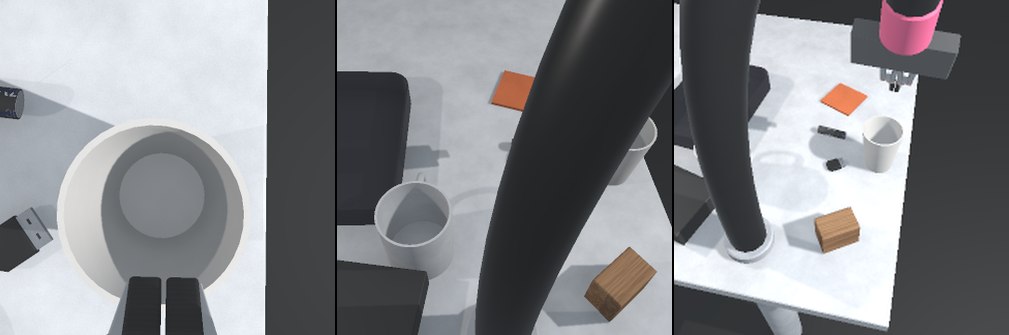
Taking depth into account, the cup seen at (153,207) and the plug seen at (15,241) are 85mm apart.
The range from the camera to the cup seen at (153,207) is 328mm.
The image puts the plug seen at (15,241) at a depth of 326mm.
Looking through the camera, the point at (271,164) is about 1005mm away.
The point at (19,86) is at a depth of 332mm.
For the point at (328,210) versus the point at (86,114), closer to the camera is the point at (86,114).
